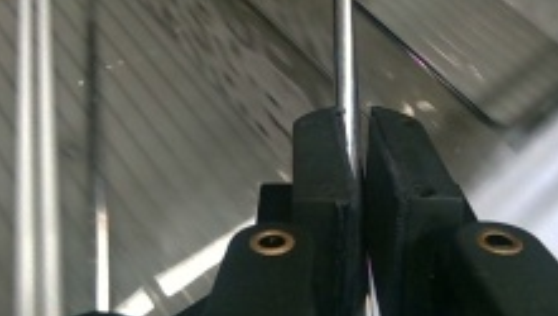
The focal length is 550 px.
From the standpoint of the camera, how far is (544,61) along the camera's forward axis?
0.30m

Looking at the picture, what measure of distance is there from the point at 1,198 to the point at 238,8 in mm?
128

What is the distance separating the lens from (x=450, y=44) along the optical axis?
305mm

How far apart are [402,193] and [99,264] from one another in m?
0.17

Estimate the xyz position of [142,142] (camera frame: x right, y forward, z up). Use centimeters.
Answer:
(-6.2, 25.4, 0.7)

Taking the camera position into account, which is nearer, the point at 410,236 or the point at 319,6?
the point at 410,236

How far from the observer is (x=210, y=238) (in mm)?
234

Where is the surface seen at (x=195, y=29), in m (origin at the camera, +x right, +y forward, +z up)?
(-0.039, 0.258, 0.061)

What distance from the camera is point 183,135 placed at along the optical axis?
0.845 ft

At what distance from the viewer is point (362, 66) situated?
0.732ft

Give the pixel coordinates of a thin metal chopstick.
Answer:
[342,6]

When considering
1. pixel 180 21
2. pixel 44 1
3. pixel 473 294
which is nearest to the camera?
pixel 473 294

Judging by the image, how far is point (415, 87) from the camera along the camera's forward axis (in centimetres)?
20.4

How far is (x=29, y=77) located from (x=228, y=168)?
108 millimetres

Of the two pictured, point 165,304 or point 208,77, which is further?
point 208,77

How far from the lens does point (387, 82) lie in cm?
21.6

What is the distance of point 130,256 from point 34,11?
0.483ft

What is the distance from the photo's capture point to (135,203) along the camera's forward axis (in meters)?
0.24
